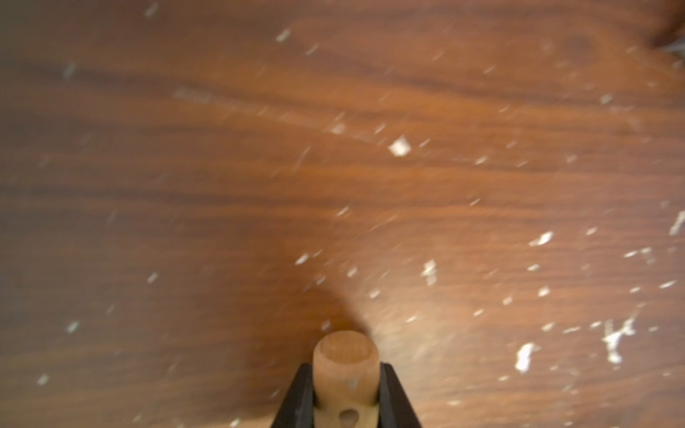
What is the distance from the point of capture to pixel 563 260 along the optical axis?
0.12m

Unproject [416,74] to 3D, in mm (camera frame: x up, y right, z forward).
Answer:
(55, 28, 91)

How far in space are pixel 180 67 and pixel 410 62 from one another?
79mm

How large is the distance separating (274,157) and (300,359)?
0.07 m

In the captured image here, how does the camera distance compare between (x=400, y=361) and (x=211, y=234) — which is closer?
(x=211, y=234)

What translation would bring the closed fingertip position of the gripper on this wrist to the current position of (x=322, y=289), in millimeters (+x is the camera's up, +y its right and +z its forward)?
(28, -8, 0)

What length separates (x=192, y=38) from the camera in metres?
0.08

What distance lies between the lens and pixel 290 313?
0.309 feet

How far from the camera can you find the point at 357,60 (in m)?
0.09

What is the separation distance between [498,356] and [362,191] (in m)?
0.10

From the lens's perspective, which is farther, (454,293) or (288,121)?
(454,293)

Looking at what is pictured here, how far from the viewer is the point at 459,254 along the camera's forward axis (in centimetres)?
10.5

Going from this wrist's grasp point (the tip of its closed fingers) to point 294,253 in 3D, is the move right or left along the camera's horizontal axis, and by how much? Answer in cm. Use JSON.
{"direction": "left", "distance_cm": 1.8}

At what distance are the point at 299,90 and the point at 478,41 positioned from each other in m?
0.07

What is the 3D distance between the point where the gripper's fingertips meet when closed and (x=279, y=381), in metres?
0.03

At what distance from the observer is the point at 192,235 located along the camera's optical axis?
0.09m

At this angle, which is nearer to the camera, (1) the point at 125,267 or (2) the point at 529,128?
(1) the point at 125,267

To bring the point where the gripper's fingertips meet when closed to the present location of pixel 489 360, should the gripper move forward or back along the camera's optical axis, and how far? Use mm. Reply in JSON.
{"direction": "forward", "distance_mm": 20}

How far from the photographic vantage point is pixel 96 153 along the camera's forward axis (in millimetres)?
76

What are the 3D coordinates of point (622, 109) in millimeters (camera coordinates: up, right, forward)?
(52, 128, 110)

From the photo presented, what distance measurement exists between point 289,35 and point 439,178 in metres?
0.07

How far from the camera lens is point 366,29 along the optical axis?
0.09m

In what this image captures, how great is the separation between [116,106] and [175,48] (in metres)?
0.03

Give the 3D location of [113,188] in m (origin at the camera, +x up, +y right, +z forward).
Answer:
(0.013, -0.075, 0.078)

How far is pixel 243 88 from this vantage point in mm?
82
